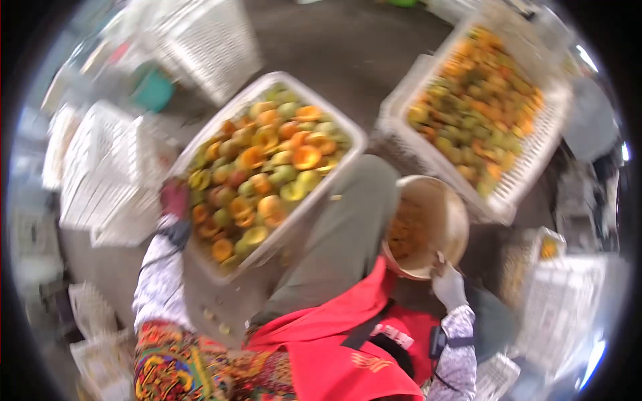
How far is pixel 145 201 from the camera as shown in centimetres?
52.0

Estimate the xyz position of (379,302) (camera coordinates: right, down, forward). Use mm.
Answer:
(120, 183, 372)

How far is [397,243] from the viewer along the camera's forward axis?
0.70 metres

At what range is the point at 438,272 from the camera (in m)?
0.40

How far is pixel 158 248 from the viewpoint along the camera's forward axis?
0.30m

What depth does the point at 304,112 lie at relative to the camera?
48.1 cm

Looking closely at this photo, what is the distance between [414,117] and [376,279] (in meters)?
0.39

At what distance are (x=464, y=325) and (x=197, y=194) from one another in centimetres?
68.6

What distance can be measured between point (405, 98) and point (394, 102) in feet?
0.12

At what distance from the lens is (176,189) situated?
0.43 m

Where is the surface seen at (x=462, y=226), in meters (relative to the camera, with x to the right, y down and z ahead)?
(0.381, 0.041, 0.453)

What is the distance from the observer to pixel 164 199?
0.41 metres

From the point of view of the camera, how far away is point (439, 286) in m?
0.37

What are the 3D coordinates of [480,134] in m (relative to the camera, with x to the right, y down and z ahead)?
(0.405, -0.193, 0.374)

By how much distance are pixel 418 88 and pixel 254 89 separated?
0.45 metres

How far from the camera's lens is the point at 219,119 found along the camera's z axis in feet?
1.61

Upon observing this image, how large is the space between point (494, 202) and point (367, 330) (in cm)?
43.3

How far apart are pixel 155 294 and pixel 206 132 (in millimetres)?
448
